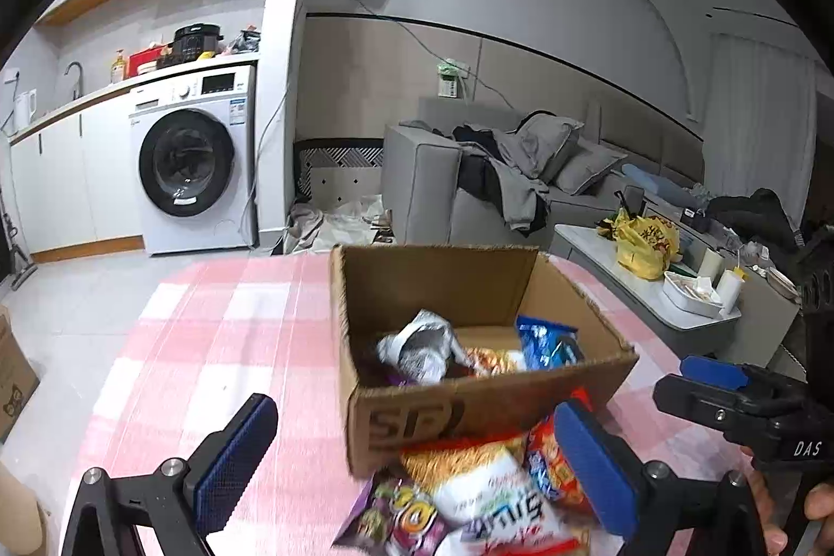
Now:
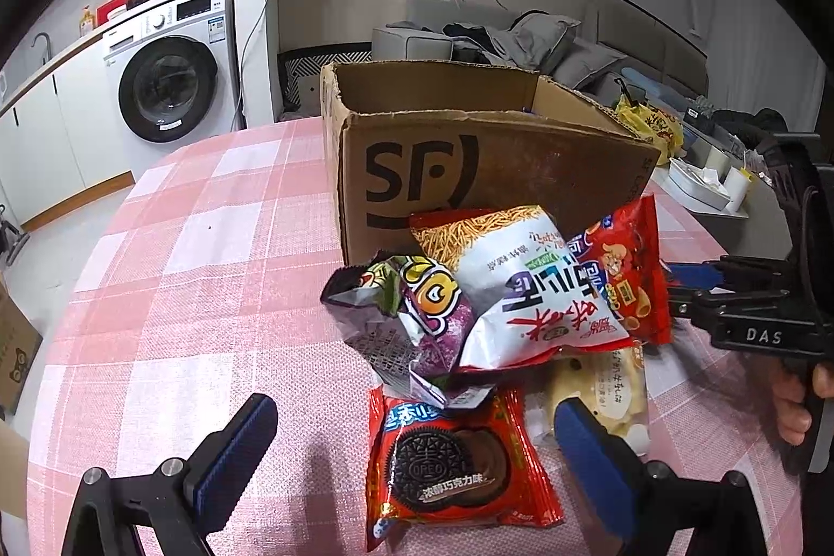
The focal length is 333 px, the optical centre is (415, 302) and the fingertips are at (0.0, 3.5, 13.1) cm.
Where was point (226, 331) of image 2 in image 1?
[247, 504]
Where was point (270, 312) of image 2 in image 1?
[285, 495]
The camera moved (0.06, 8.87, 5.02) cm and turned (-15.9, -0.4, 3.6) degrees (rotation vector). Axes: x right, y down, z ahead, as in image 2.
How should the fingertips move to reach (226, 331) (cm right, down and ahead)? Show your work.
In image 1: (247, 504)
Lens distortion: too large to triangulate
Estimated depth ≈ 19.1 cm
Right of the camera ≈ -12.3 cm
Down from the camera ≈ 1.9 cm
From the fingertips = (right, down, depth) - fingertips = (-12.3, 1.9, 19.1) - (0.0, 3.5, 13.1) = (-12.3, -1.6, 6.0) cm
If I closed now, would that point be between the fingertips? no
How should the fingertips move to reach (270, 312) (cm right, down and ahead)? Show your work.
In image 1: (285, 495)
Lens distortion: too large to triangulate
Estimated depth ≈ 20.5 cm
Right of the camera ≈ -9.5 cm
Down from the camera ≈ 0.7 cm
From the fingertips = (right, down, depth) - fingertips = (-9.5, 0.7, 20.5) - (0.0, 3.5, 13.1) = (-9.5, -2.8, 7.4) cm
If I closed now, would that point be between the fingertips? no
